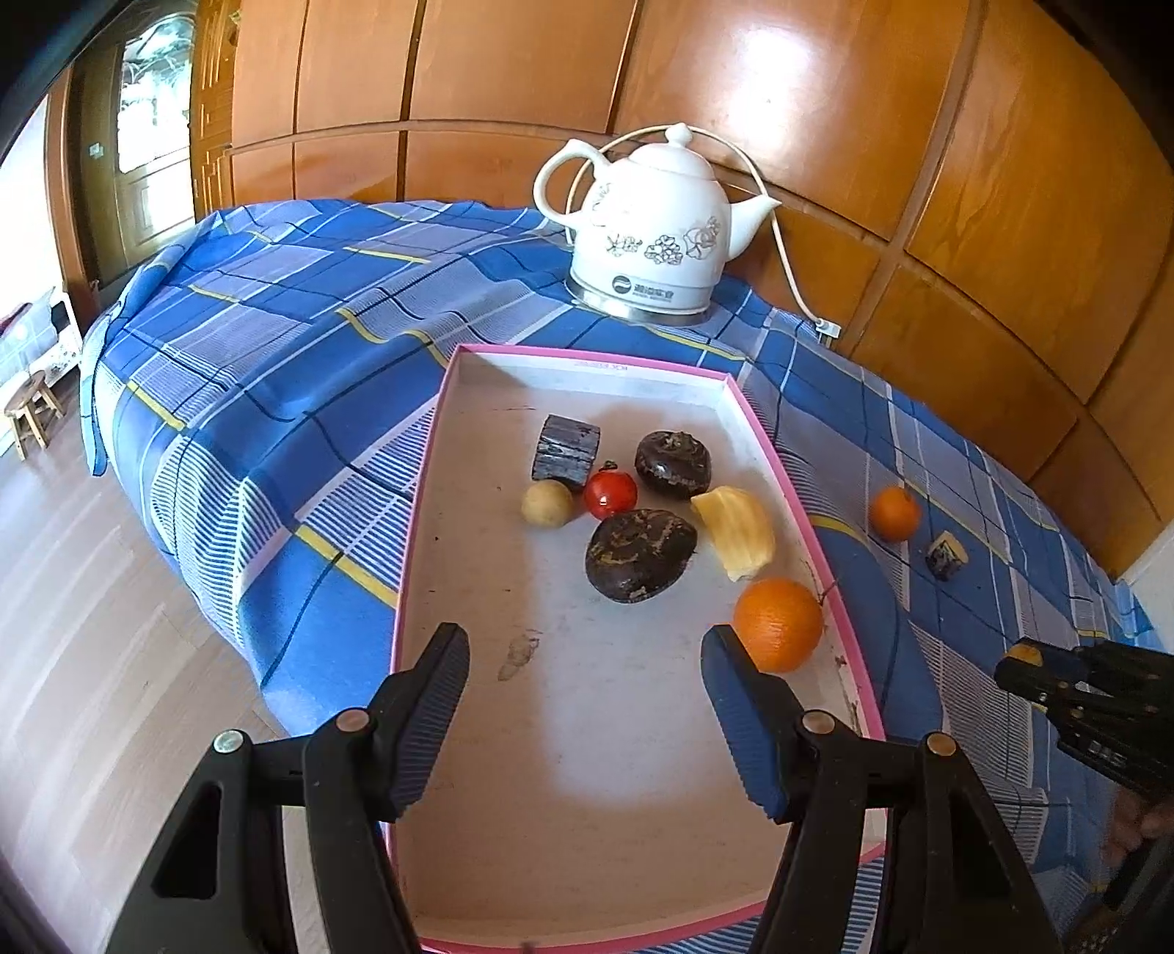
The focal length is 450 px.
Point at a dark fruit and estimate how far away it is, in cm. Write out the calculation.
Pixel: (637, 551)
Edge pixels: (613, 600), (660, 510)
Apparent span = √((660 - 613)² + (600 - 510)²) = 102 px
Real span ≈ 4.2 cm
Depth = focal length · real span / apparent span = 450 · 4.2 / 102 = 18.5 cm
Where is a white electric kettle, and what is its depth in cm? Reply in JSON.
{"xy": [658, 230], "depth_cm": 32.8}
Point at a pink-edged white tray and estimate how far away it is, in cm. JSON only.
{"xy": [585, 813], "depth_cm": 13.8}
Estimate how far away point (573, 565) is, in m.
0.21
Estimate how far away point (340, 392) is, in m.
0.23
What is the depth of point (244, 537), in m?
0.17
